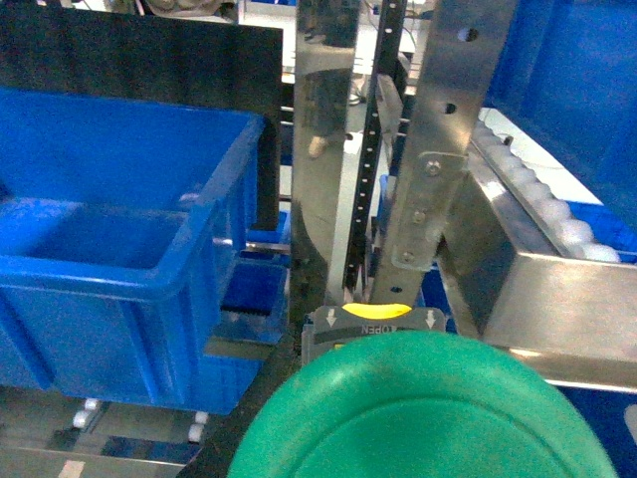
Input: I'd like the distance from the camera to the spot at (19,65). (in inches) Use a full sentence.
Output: The spot at (19,65) sits 19.7 inches from the camera.
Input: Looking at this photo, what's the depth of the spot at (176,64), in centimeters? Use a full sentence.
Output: From the lens, the spot at (176,64) is about 47.8 centimeters away.
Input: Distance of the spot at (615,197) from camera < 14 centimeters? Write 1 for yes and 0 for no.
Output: 0
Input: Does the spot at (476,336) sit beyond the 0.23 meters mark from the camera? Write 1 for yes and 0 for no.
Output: 1
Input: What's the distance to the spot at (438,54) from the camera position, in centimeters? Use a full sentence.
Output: Looking through the camera, the spot at (438,54) is about 27.9 centimeters away.
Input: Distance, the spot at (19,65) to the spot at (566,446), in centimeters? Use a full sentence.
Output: The distance separating the spot at (19,65) and the spot at (566,446) is roughly 65.8 centimeters.
